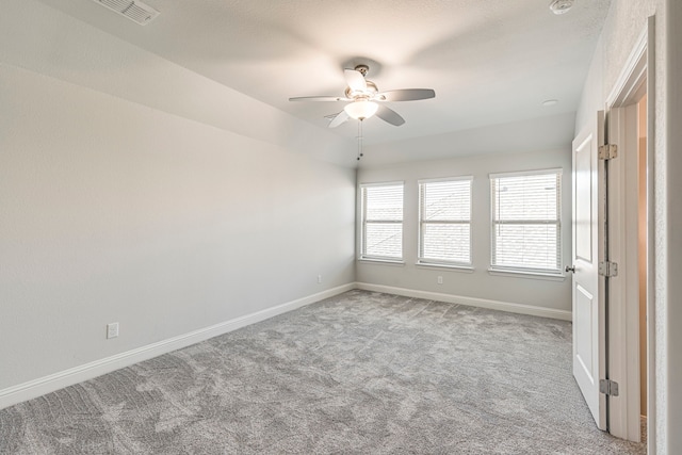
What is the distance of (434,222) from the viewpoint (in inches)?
219

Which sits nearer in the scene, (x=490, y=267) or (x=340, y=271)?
(x=490, y=267)

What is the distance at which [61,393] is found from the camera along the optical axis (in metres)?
2.41

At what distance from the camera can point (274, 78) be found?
9.95 feet

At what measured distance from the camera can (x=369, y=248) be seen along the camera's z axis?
6.32 m

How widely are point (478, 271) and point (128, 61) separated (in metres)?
5.17

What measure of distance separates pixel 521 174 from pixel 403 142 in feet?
6.12

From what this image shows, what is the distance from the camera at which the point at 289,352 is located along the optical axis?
3.23m

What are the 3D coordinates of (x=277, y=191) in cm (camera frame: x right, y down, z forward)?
(-93, -53, 454)

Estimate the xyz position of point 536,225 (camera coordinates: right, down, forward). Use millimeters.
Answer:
(2956, -32, 4684)

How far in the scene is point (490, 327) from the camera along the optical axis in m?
4.02

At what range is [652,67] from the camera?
1.17 meters

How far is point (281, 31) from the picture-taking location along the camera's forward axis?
230 centimetres

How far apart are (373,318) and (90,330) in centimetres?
318

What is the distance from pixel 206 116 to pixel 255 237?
1608 mm

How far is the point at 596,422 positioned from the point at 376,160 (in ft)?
15.4

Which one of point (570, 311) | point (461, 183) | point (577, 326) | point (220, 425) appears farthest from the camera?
point (461, 183)

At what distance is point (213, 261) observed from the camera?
371 centimetres

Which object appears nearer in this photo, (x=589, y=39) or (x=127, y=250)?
(x=589, y=39)

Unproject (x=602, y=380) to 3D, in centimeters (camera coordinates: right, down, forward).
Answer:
(168, 99, 200)

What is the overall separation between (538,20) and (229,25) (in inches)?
86.5

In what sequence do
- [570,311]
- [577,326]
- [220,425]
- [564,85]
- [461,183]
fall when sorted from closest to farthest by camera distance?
[220,425] < [577,326] < [564,85] < [570,311] < [461,183]
